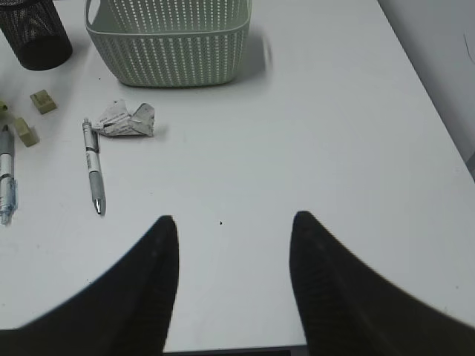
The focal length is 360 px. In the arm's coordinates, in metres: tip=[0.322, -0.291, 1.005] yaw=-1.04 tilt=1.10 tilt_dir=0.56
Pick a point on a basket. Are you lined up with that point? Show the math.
Basket: pixel (168, 41)
Spot straight below the gripper: below the picture
Gap right in the picture ~ -0.081 m
Gap up in the picture ~ 0.329 m
Picture right, in the arm's axes = (cos(yaw), sin(yaw)) = (cos(-1.04), sin(-1.04)) = (0.506, -0.862)
Picture up, in the arm's axes = (-sin(yaw), cos(yaw)) = (0.862, 0.506)
Move = gap right * picture right + gap up * picture up = -0.081 * (0.506, -0.862) + 0.329 * (0.862, 0.506) = (0.243, 0.236) m
Target = tip + move = (0.322, -0.291) + (0.243, 0.236) = (0.565, -0.055) m
Distance to move = sqrt(0.243**2 + 0.236**2) = 0.339 m
Lined up (within 0.02 m)? 0.339 >= 0.02, so no
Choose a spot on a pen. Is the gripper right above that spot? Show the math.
Pen: pixel (92, 167)
Spot straight below the gripper: below the picture
Gap right in the picture ~ -0.172 m
Gap up in the picture ~ 0.207 m
Picture right, in the arm's axes = (cos(yaw), sin(yaw)) = (cos(-1.04), sin(-1.04)) = (0.506, -0.862)
Picture up, in the arm's axes = (-sin(yaw), cos(yaw)) = (0.862, 0.506)
Move = gap right * picture right + gap up * picture up = -0.172 * (0.506, -0.862) + 0.207 * (0.862, 0.506) = (0.091, 0.253) m
Target = tip + move = (0.322, -0.291) + (0.091, 0.253) = (0.413, -0.038) m
Distance to move = sqrt(0.091**2 + 0.253**2) = 0.269 m
Lined up (within 0.02 m)? 0.269 >= 0.02, so no
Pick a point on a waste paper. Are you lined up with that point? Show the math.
Waste paper: pixel (126, 120)
Spot straight below the gripper: below the picture
Gap right in the picture ~ -0.139 m
Gap up in the picture ~ 0.266 m
Picture right, in the arm's axes = (cos(yaw), sin(yaw)) = (cos(-1.04), sin(-1.04)) = (0.506, -0.862)
Picture up, in the arm's axes = (-sin(yaw), cos(yaw)) = (0.862, 0.506)
Move = gap right * picture right + gap up * picture up = -0.139 * (0.506, -0.862) + 0.266 * (0.862, 0.506) = (0.159, 0.254) m
Target = tip + move = (0.322, -0.291) + (0.159, 0.254) = (0.481, -0.037) m
Distance to move = sqrt(0.159**2 + 0.254**2) = 0.300 m
Lined up (within 0.02 m)? 0.300 >= 0.02, so no
